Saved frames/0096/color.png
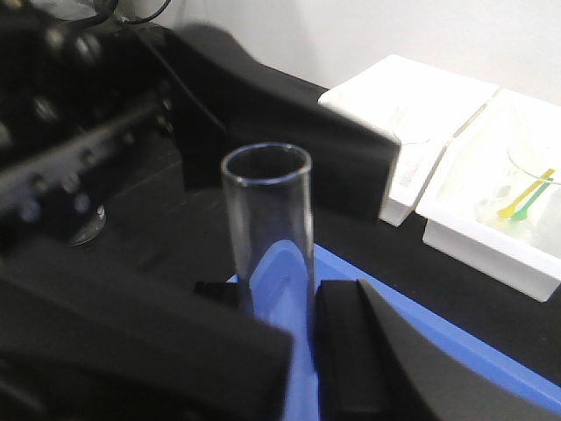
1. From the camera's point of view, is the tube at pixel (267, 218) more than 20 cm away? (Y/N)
N
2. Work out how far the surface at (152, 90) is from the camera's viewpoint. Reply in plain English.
Around 12.2 cm.
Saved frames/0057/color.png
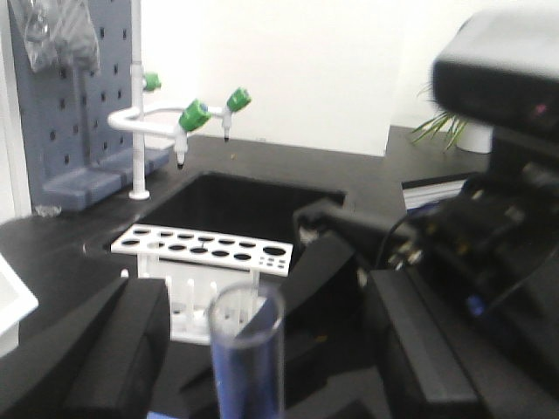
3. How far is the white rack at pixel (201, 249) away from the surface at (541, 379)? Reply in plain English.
roughly 45.6 cm
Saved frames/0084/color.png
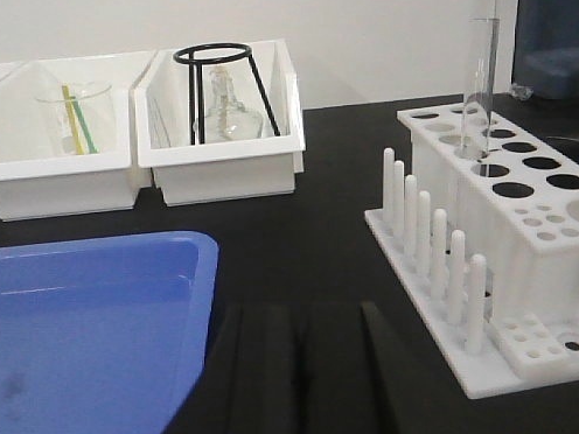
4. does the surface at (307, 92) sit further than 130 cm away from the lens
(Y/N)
N
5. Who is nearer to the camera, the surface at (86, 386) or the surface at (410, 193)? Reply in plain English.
It's the surface at (86, 386).
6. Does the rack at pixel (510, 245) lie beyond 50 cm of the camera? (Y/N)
N
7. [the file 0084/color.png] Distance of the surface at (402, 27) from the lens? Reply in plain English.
Estimated at 78.0 cm.
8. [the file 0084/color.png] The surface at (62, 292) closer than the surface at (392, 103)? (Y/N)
Y
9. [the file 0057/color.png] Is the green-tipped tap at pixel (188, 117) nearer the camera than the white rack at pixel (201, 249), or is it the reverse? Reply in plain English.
Looks like the white rack.
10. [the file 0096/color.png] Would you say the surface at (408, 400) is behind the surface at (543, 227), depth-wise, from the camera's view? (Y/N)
N
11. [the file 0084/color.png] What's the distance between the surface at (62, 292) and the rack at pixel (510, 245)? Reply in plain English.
That's roughly 32.8 cm.
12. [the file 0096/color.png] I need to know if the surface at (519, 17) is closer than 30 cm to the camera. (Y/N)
N
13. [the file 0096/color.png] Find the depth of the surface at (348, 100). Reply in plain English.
55.2 cm from the camera.
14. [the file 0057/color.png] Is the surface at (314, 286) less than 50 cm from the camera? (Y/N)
Y
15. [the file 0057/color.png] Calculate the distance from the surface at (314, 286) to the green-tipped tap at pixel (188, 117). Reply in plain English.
I get 58.4 cm.
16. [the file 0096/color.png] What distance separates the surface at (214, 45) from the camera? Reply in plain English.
The depth is 13.2 cm.
